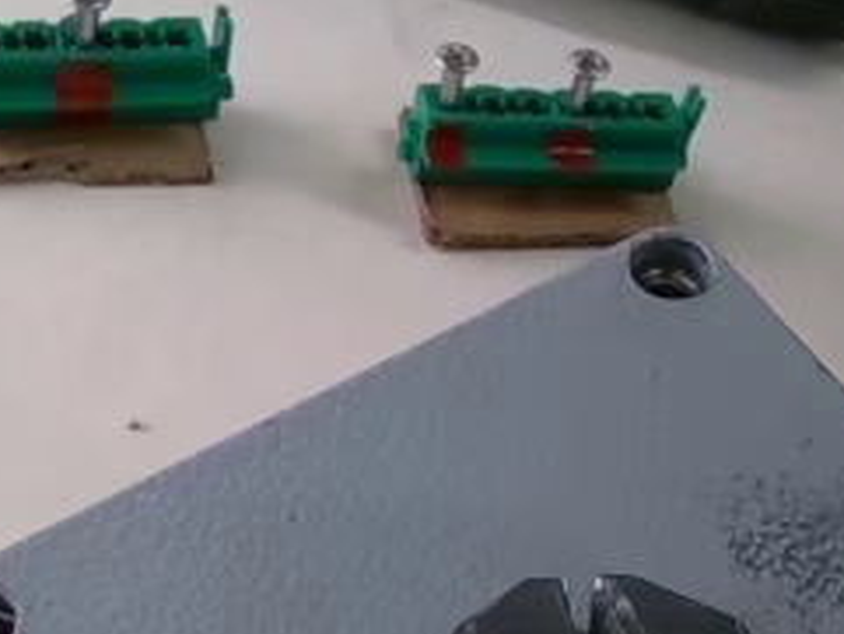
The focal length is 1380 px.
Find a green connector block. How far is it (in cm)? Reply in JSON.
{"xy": [506, 138], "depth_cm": 21.7}
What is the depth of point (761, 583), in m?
0.115
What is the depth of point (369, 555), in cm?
11.4
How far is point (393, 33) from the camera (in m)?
0.246
